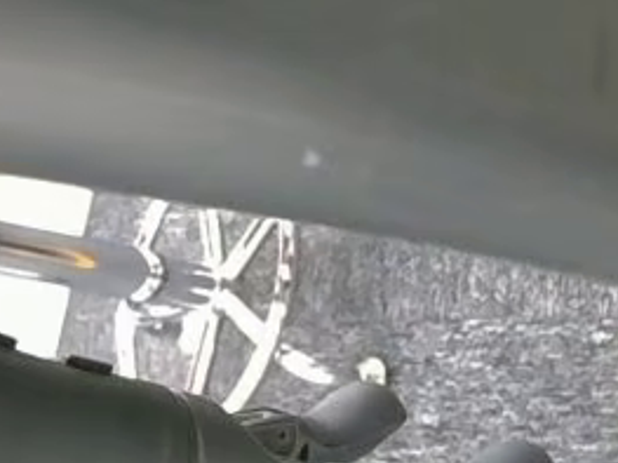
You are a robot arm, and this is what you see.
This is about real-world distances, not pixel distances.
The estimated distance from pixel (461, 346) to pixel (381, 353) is 113 mm.
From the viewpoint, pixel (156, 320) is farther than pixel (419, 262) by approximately 235 mm.
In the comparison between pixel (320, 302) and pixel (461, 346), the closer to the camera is pixel (461, 346).
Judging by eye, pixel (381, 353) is 1041 mm from the camera.
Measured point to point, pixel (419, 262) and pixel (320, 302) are 159 mm apart.
